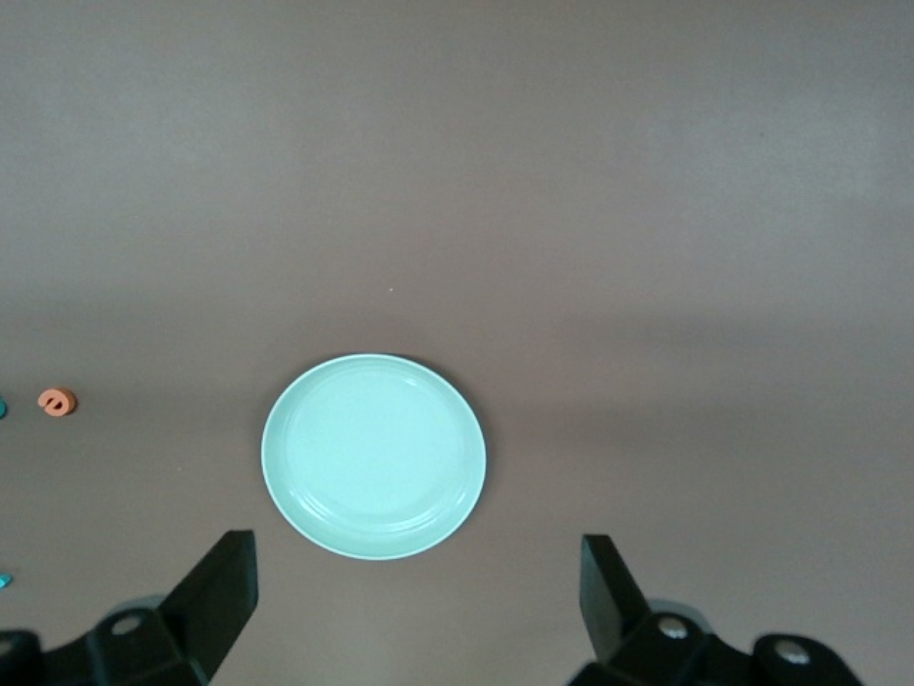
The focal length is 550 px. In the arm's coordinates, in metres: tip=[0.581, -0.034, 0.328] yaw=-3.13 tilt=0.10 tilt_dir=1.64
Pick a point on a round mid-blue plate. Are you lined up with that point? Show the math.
Round mid-blue plate: at (373, 456)
Spot straight below the gripper: (441, 333)
Error right in the picture ≈ -0.064 m
Error up in the picture ≈ -0.114 m
Picture right, in the arm's axes = (cos(yaw), sin(yaw)) = (cos(-3.13), sin(-3.13)) = (-1.000, -0.012)
Picture up, in the arm's axes = (-sin(yaw), cos(yaw)) = (0.012, -1.000)
Move = error right × picture right + error up × picture up = -0.064 × (-1.000, -0.012) + (-0.114) × (0.012, -1.000) = (0.063, 0.115) m
New position = tip + move = (0.581, -0.034) + (0.063, 0.115) = (0.644, 0.081) m
Length of the move = √(0.063² + 0.115²) = 0.131 m
Lined up (within 0.02 m)? 0.131 ≥ 0.02, so no
